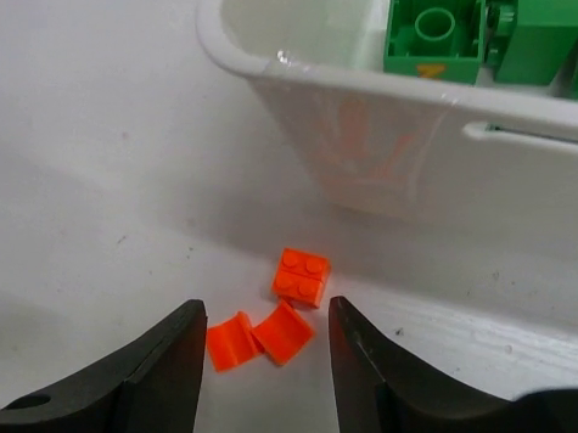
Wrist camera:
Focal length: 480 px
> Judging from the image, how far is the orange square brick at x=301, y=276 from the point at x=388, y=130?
About 7.3 centimetres, straight-line.
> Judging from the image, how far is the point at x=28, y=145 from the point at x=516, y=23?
About 19.4 centimetres, straight-line.
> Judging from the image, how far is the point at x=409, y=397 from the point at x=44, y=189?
About 18.1 centimetres, straight-line.
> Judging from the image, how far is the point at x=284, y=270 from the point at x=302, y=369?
About 3.4 centimetres, straight-line.
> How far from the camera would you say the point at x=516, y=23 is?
Looks like 15.1 centimetres.
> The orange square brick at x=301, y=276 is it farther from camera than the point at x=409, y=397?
Yes.
